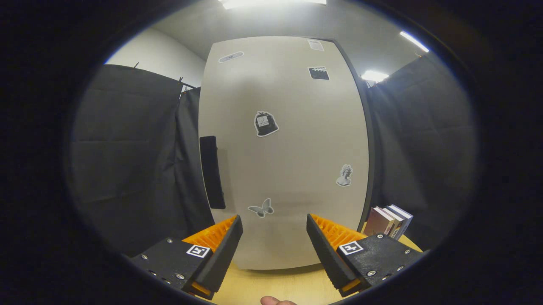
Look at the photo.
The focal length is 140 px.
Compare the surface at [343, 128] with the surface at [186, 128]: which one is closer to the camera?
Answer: the surface at [343, 128]
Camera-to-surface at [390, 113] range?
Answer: roughly 71.8 centimeters
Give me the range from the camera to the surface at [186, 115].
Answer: roughly 90.2 centimeters
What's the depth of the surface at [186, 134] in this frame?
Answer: roughly 86.8 centimeters
